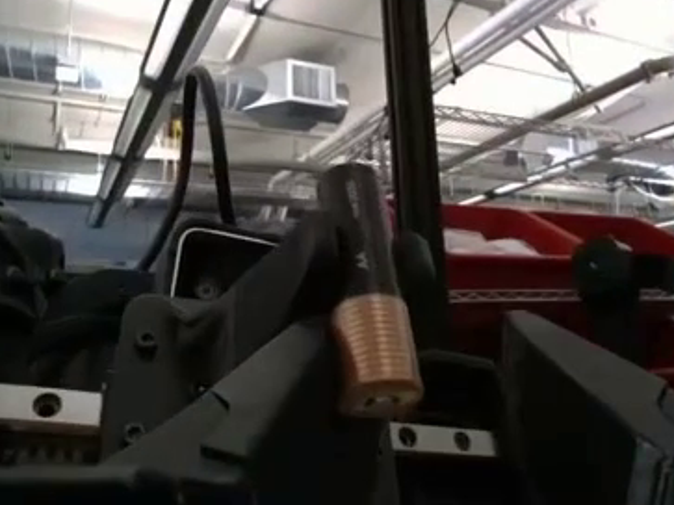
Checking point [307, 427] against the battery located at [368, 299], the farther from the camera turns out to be the battery located at [368, 299].
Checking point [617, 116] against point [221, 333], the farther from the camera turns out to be point [617, 116].
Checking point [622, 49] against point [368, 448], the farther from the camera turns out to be point [622, 49].
